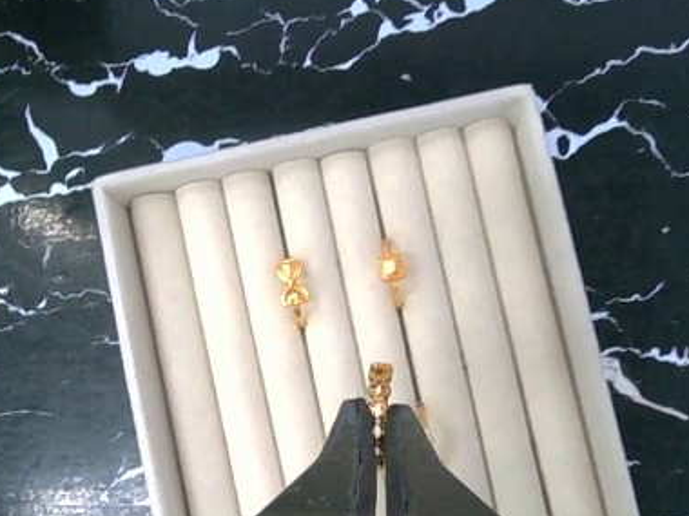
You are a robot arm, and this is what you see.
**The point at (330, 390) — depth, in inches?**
I'd estimate 8.4 in.

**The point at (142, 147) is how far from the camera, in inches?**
The depth is 9.7 in.

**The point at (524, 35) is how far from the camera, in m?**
0.245 m or so.

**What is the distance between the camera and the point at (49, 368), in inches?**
Depth: 9.2 in.

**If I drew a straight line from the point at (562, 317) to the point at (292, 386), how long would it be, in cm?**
approx 8.5 cm

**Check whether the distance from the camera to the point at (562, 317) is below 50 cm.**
yes

